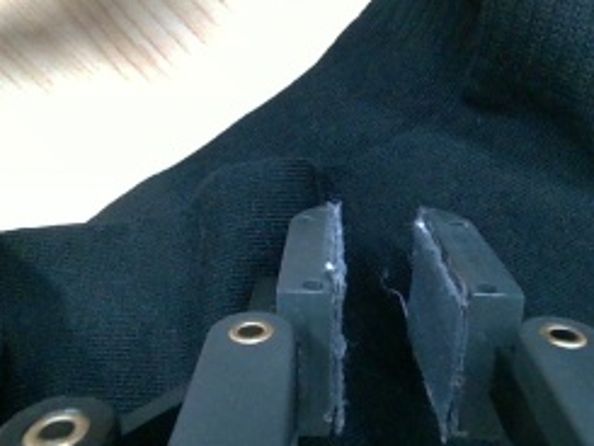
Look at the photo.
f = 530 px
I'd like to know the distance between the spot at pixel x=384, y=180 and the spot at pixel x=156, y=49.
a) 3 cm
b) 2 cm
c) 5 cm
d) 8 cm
d

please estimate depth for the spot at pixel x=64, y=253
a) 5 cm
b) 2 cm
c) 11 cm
c

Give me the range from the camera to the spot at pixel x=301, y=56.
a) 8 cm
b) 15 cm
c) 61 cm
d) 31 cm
b

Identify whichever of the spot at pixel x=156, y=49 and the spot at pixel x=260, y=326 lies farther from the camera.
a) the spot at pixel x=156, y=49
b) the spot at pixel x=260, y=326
a

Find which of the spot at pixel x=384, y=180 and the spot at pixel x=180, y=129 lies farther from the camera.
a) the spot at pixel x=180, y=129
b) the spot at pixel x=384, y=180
a

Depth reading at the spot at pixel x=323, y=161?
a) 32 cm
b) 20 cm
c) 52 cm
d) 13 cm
d

